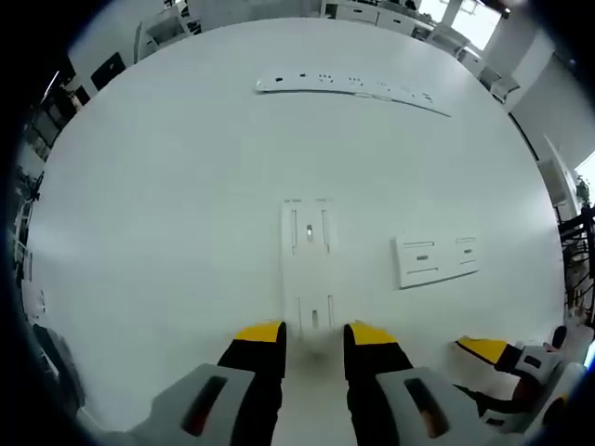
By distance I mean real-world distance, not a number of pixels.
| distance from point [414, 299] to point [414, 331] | 3.0 cm |
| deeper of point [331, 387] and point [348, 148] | point [348, 148] |
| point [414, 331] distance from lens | 14.4 cm |
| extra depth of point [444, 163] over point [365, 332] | 11.5 cm |
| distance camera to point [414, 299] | 15.4 cm |
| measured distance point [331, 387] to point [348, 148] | 23.5 cm |
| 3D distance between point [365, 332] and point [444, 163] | 23.5 cm |
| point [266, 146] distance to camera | 19.3 cm |
